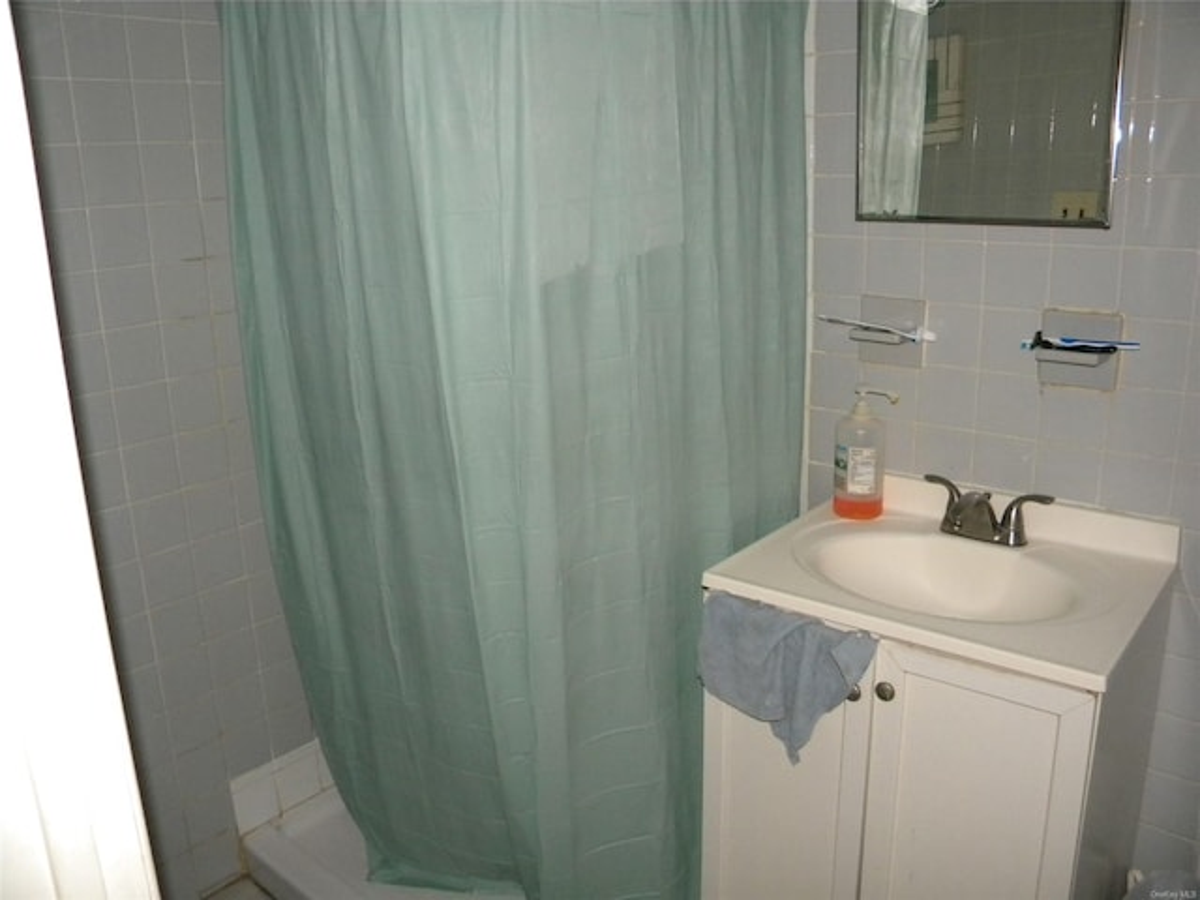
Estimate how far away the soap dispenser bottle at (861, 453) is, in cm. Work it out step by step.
Edge pixels: (870, 388), (852, 520)
True size ≈ 27.0 cm
Apparent size = √((870 − 852)² + (520 − 388)²) = 133 px
Focal length ≈ 1060 px
Depth = focal length × true size ÷ apparent size = 1060 × 27.0 ÷ 133 = 215.2 cm
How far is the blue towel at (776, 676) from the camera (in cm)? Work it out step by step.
Edge pixels: (698, 641), (859, 688)
True size ≈ 28.9 cm
Apparent size = √((859 − 698)² + (688 − 641)²) = 168 px
Depth = focal length × true size ÷ apparent size = 1060 × 28.9 ÷ 168 = 182.3 cm
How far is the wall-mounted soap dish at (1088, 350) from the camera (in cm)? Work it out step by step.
Edge pixels: (1021, 347), (1140, 347)
True size ≈ 21.2 cm
Apparent size = 1140 − 1021 = 119 px
Depth = focal length × true size ÷ apparent size = 1060 × 21.2 ÷ 119 = 188.8 cm
